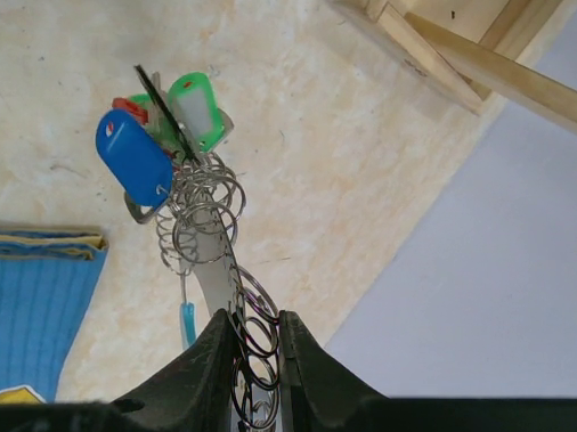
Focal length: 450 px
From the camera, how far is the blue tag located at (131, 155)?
It's 6.7 inches away.
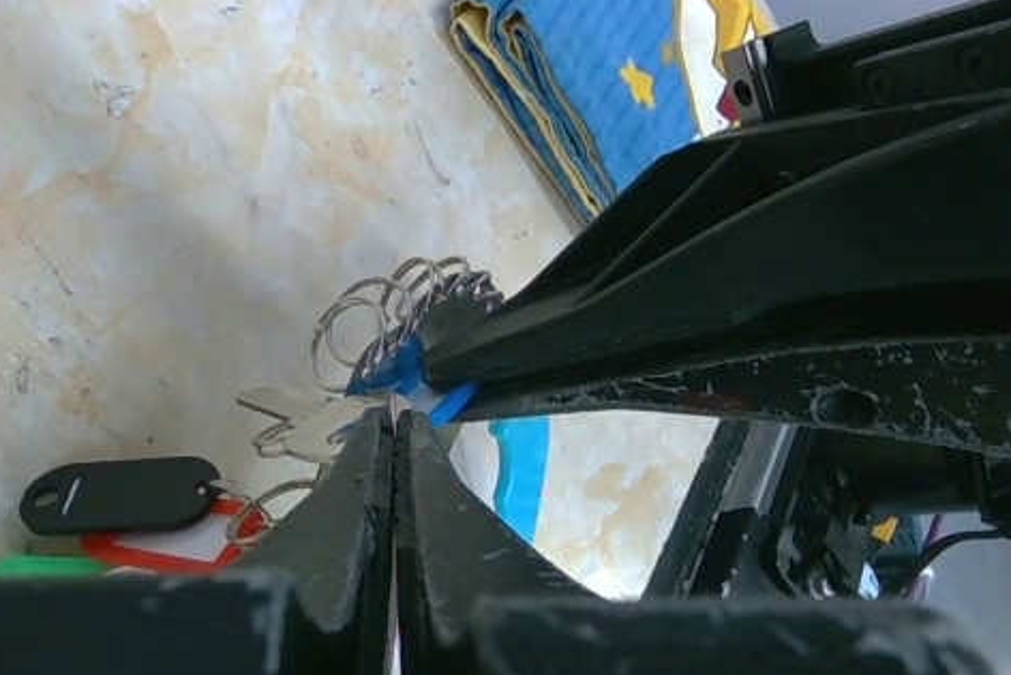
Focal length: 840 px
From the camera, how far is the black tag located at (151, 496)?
It's 7.9 inches away.
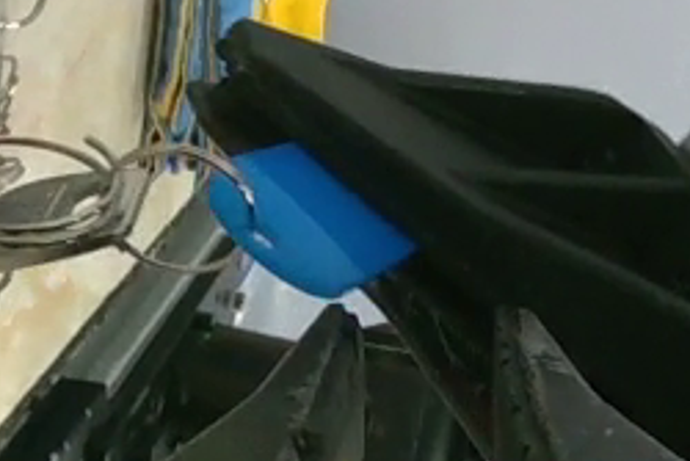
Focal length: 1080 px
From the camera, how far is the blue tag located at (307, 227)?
It's 5.8 inches away.
